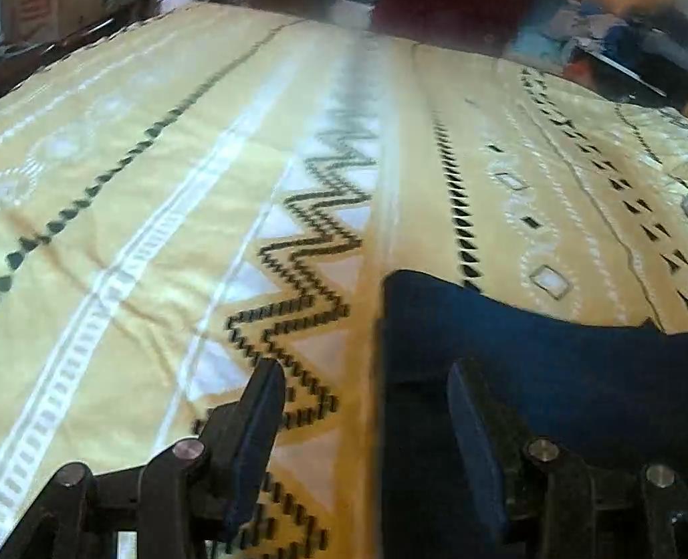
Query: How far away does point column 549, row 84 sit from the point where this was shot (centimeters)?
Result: 114.8 cm
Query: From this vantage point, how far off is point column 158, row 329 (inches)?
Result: 8.6 in
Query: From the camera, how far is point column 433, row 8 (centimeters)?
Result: 132.2 cm
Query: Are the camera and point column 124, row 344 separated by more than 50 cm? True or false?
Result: False
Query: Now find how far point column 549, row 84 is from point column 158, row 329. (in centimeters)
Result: 140.4 cm
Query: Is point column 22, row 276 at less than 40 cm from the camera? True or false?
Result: True
